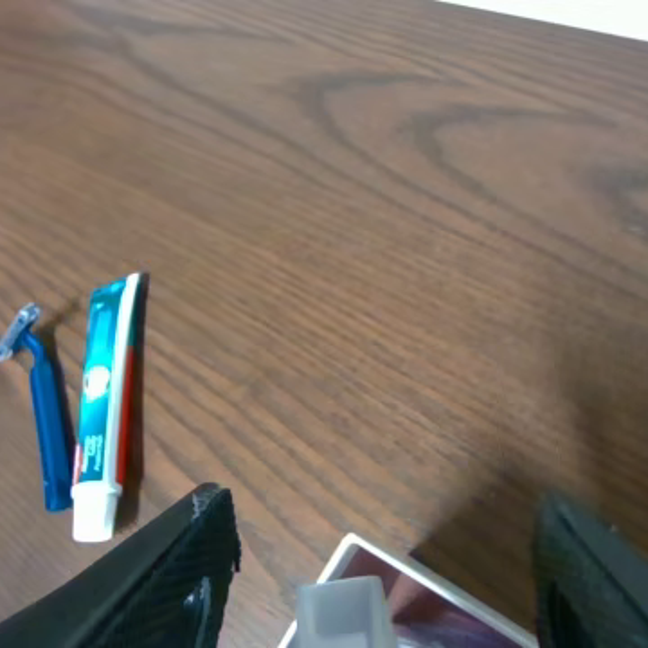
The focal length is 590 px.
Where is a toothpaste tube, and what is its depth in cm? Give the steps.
Location: (103, 429)
Edge pixels: (79, 405), (127, 409)
Apparent size = sqrt((127 - 79)^2 + (409 - 405)^2) = 48 px
Physical size ≈ 2.4 cm
Distance from the camera = focal length * physical size / apparent size = 590 * 2.4 / 48 = 29.5 cm
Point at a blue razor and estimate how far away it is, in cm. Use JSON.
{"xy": [18, 339], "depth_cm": 32.4}
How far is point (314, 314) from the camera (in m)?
0.30
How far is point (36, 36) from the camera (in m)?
0.48
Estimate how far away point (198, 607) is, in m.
0.08
